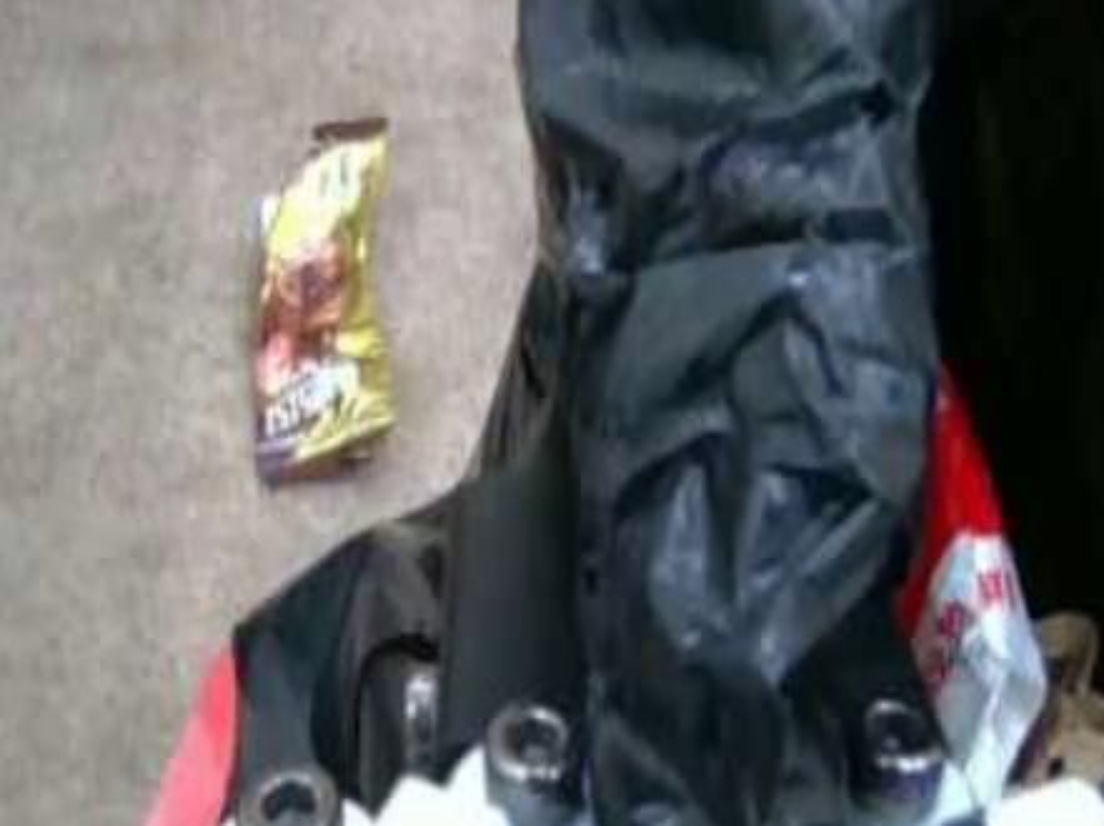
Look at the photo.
Input: how long is the gold snack wrapper located at 324,404 actually, not in the image
(Unit: metres) Number only.
Output: 0.189
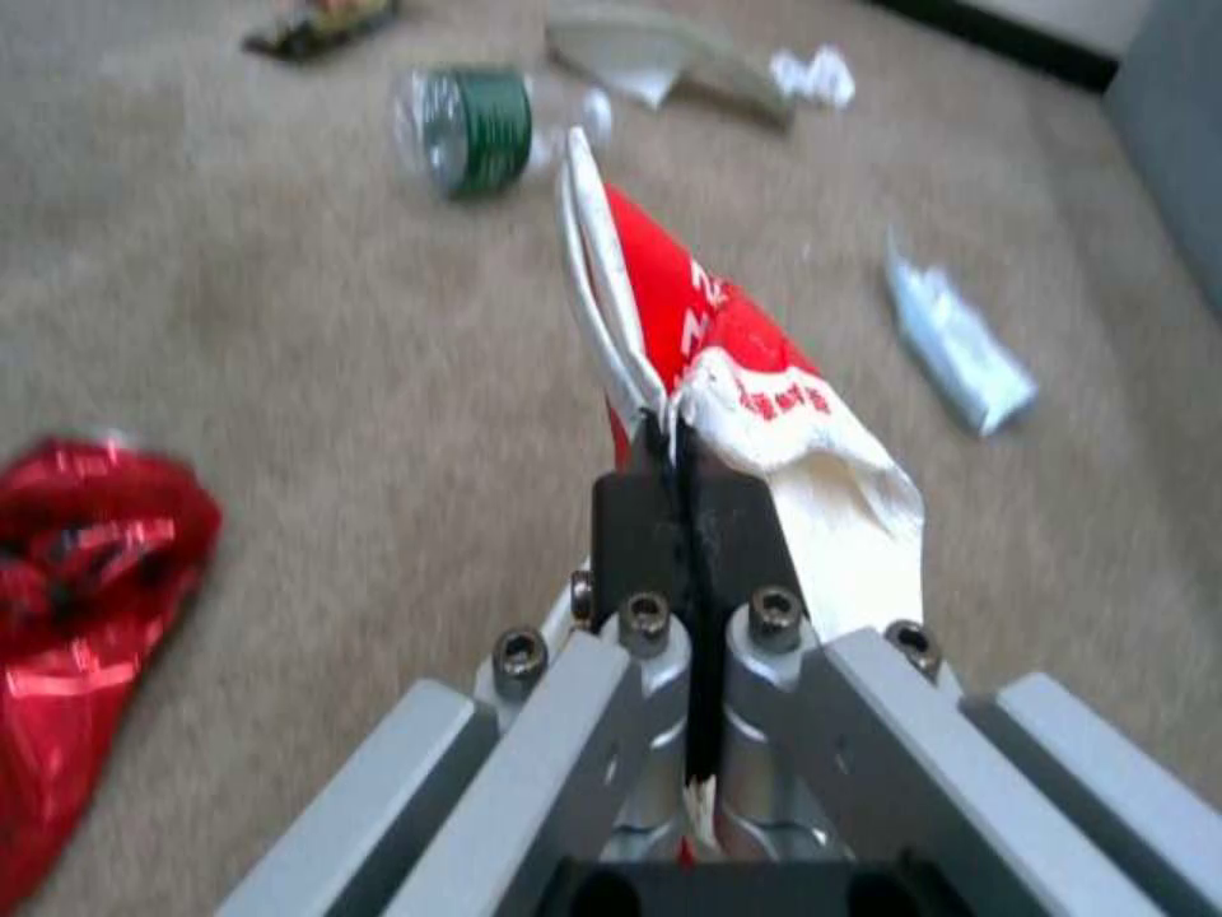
Input: how long is the small bottle located at 477,129 actually, not in the image
(Unit: metres) Number only.
Output: 0.167
